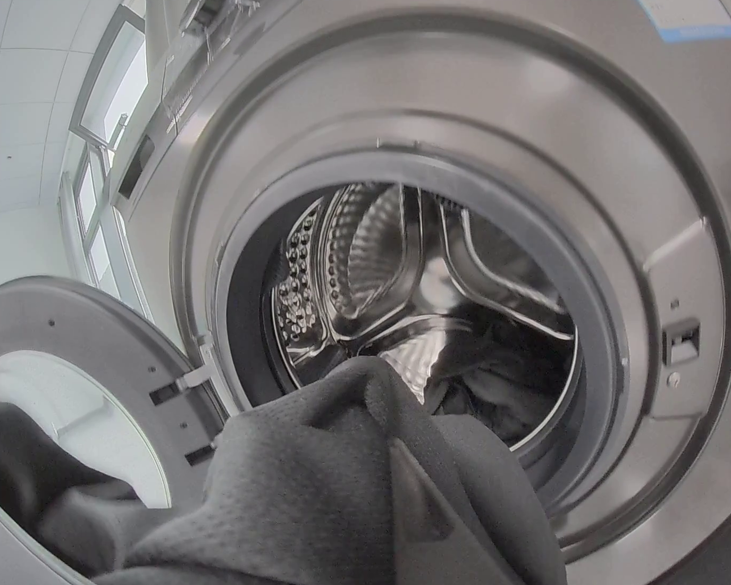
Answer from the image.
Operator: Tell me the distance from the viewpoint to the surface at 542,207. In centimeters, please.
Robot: 11
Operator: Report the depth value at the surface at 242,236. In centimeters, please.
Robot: 20
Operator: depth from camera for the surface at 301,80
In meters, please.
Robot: 0.14
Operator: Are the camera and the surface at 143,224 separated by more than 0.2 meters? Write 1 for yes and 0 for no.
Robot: 1
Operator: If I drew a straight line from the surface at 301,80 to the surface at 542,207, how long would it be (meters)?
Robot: 0.15
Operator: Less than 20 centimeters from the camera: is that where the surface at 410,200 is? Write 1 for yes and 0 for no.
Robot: 0
